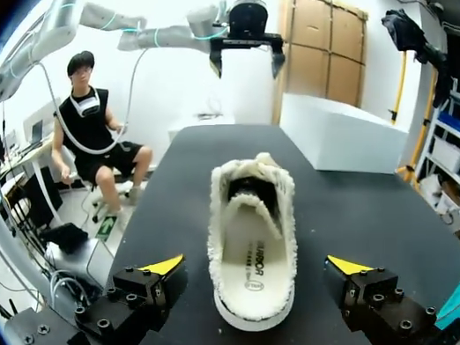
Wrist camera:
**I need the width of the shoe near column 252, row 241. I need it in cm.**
8.1 cm

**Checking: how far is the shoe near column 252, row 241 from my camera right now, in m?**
0.205 m

